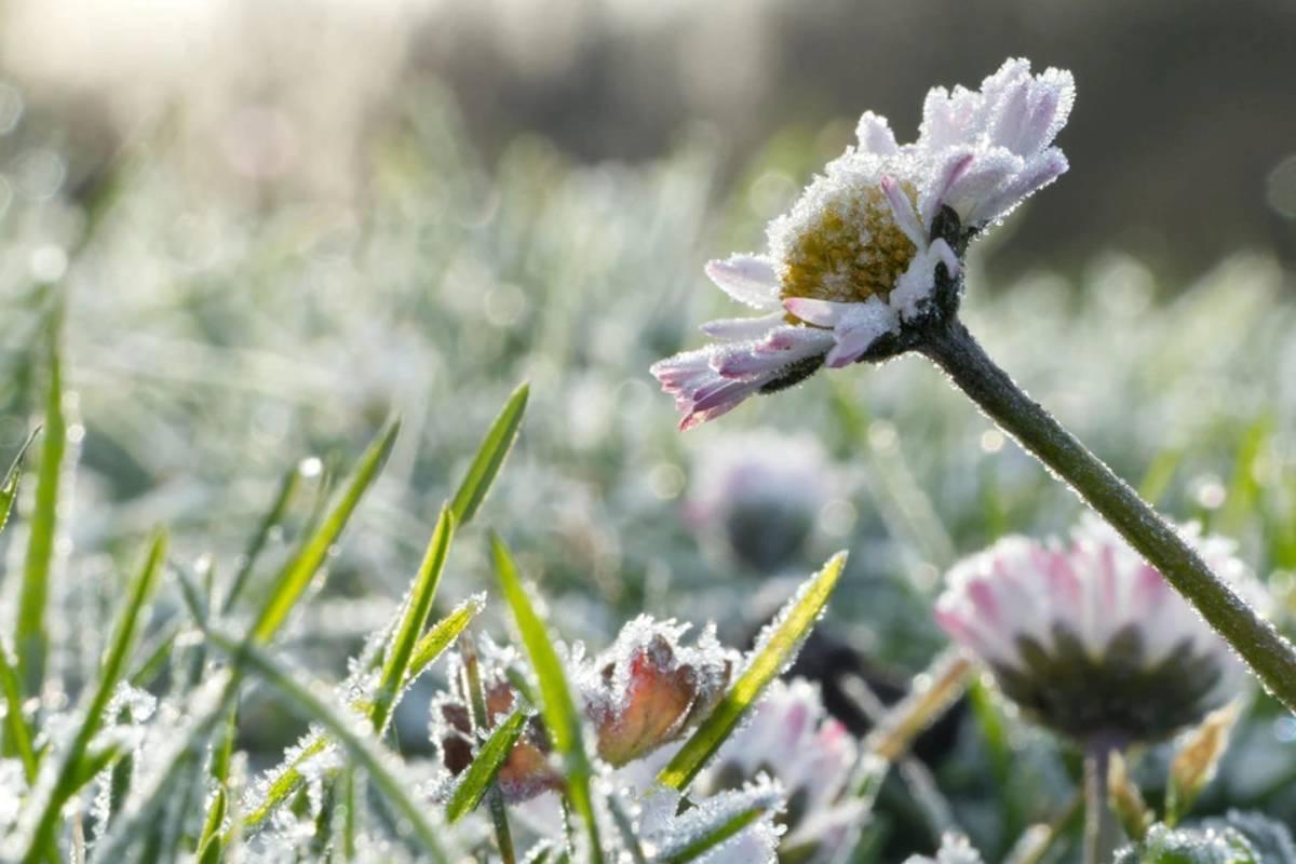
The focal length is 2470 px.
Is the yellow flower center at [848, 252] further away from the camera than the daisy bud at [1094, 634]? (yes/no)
no
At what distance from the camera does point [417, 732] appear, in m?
roughly 0.18 m
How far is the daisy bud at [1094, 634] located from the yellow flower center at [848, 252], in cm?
roughly 4 cm
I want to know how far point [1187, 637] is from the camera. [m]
roughly 0.14 m
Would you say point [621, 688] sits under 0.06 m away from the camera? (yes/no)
no
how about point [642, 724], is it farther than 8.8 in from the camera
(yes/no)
no
